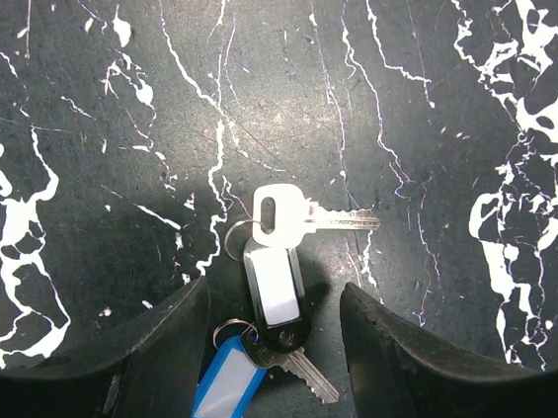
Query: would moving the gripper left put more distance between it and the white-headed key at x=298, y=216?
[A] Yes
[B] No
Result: A
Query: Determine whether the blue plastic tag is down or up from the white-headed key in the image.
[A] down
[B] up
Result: A
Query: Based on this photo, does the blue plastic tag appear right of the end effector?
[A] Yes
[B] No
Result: B
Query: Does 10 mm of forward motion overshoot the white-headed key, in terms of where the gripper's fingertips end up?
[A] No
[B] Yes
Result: A
